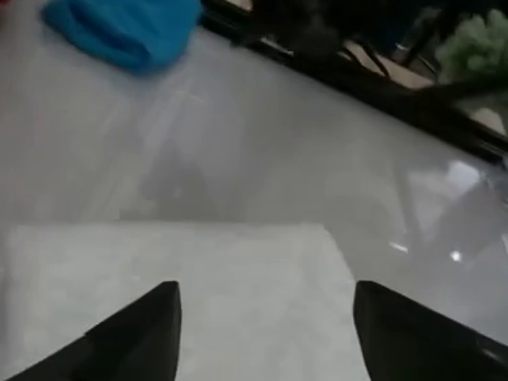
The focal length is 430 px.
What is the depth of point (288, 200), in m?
0.421
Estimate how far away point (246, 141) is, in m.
0.457
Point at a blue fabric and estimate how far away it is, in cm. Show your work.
Location: (129, 25)
Edges: (57, 31), (190, 31)
Size in the image = 190 - 57 = 133 px
Actual size ~ 14.9 cm
Depth = focal length * actual size / size in the image = 430 * 14.9 / 133 = 48.2 cm
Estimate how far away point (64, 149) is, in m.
0.362
